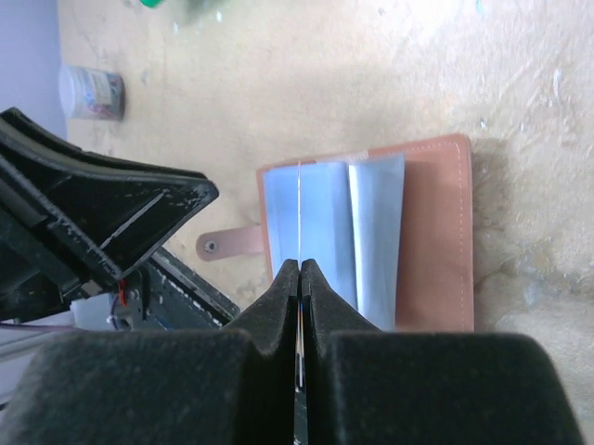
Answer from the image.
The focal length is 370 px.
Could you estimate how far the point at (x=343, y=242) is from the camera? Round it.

~18 cm

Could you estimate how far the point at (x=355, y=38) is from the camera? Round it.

~20 cm

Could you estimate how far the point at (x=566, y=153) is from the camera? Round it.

~14 cm

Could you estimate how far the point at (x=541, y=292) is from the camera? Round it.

~15 cm

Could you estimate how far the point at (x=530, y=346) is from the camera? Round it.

~3 cm

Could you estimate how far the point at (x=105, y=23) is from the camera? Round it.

~44 cm

